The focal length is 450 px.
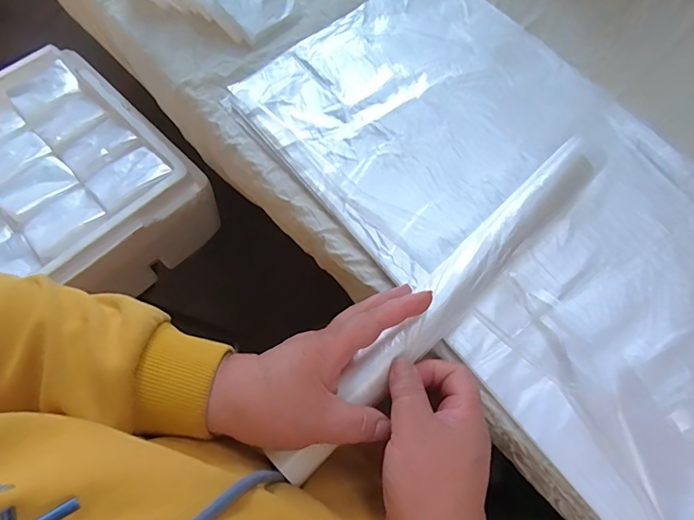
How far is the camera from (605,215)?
0.417 m

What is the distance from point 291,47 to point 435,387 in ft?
1.277

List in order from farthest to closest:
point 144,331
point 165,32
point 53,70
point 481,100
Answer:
point 53,70, point 165,32, point 481,100, point 144,331

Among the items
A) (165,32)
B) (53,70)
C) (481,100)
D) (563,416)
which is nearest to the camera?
(563,416)

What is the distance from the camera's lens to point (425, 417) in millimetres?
284

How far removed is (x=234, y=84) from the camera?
48.6cm

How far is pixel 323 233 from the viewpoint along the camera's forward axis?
1.391 ft

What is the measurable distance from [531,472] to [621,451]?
0.243ft

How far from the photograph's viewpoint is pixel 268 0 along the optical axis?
51.1 centimetres

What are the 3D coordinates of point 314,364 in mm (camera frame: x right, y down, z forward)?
(-21, 67, 292)

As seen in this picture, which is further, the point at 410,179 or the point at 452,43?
the point at 452,43

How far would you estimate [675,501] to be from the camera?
0.322m

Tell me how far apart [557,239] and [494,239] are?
0.083m

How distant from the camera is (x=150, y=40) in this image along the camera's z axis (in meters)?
0.528

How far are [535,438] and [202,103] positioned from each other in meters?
0.445

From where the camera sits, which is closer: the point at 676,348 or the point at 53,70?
the point at 676,348

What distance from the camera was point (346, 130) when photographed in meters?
0.453

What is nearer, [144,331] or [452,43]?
[144,331]

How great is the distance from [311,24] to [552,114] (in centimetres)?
28.4

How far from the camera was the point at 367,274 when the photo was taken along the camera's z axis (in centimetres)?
40.6

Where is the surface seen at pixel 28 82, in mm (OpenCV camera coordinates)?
(-417, -233, 594)

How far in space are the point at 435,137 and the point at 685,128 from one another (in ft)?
0.881

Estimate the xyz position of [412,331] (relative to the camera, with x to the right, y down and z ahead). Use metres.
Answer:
(0.049, 0.053, 0.337)
